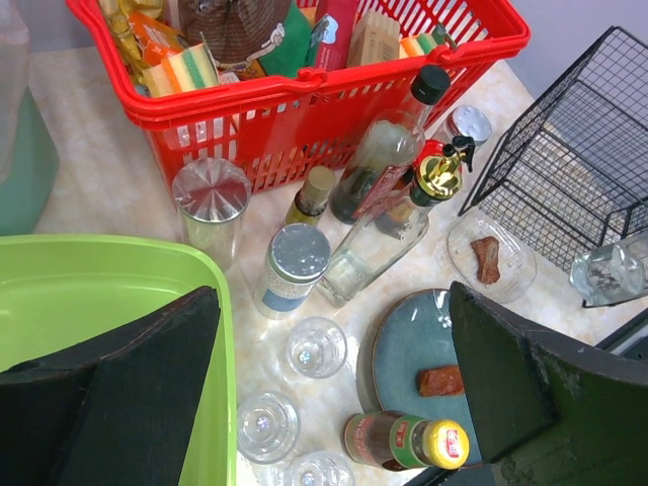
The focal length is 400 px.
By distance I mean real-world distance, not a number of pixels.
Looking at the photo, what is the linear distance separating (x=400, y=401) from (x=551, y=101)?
490 mm

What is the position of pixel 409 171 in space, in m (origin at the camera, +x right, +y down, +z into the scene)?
(0.095, -0.085, 0.470)

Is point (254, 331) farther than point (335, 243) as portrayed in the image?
No

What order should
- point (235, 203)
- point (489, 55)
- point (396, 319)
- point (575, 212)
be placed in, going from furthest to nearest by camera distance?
point (575, 212), point (396, 319), point (489, 55), point (235, 203)

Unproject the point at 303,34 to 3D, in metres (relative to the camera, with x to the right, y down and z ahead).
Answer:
(-0.034, -0.272, 0.512)

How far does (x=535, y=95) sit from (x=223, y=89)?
0.818 m

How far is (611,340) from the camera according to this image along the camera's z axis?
608 mm

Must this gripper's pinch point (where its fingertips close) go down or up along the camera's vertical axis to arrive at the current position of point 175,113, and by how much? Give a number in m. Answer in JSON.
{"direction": "up", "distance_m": 0.113}

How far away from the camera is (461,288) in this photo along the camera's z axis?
0.449 feet

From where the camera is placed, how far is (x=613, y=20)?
28.20 inches

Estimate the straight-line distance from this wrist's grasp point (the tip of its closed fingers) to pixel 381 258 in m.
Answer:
0.226

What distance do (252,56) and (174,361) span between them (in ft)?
1.433

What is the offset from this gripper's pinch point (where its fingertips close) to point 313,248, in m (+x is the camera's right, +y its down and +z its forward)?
(-0.015, -0.015, 0.215)

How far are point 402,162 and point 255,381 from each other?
294 mm

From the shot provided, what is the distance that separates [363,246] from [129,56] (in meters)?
0.332

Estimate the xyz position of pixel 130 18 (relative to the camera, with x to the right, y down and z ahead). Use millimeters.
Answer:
(-234, -265, 460)

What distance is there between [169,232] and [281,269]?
211 millimetres

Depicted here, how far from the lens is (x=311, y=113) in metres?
0.395

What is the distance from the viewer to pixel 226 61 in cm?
46.9

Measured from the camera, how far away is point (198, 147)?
1.185 feet

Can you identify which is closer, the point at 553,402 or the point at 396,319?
the point at 553,402

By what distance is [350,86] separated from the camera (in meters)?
0.356

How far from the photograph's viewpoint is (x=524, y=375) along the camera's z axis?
8.8 cm

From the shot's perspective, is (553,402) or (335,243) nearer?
(553,402)

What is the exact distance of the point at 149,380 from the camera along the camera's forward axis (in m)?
0.095

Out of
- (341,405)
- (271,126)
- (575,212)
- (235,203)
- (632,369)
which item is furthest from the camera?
(575,212)

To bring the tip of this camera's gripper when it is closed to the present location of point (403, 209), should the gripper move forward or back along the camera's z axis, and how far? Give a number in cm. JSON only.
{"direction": "forward", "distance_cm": 17.0}
